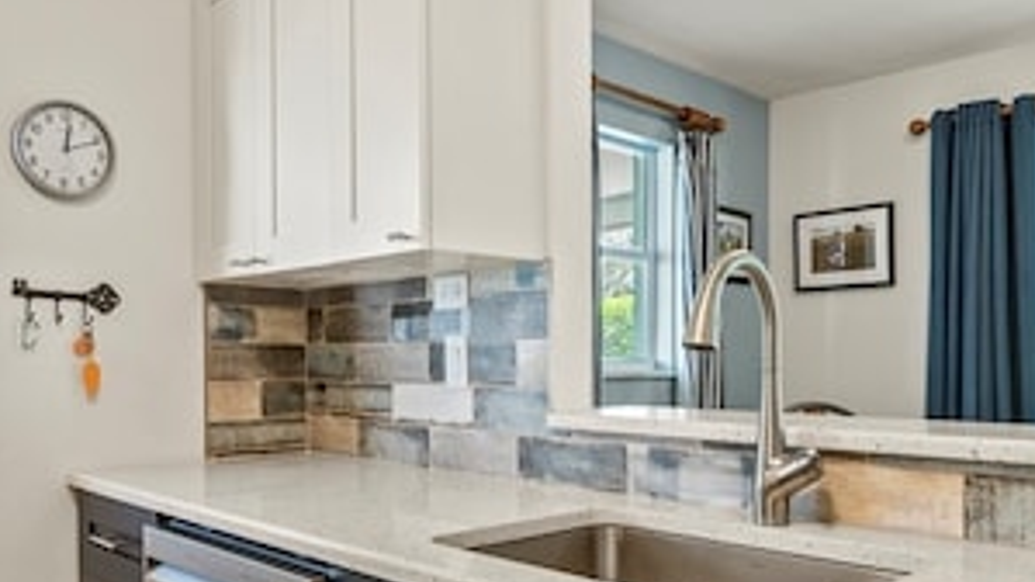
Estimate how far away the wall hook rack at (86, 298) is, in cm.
221.7
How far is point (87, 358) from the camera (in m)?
2.232
